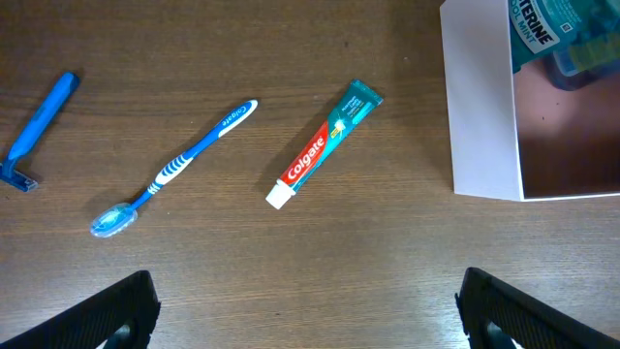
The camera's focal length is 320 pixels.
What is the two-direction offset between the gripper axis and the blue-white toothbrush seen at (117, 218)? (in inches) 6.8in to the left; 3.4in down
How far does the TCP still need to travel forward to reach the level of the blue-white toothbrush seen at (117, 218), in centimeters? 16.3cm
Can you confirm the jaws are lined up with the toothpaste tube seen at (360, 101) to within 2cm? no
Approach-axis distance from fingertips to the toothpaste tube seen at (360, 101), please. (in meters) 0.229m
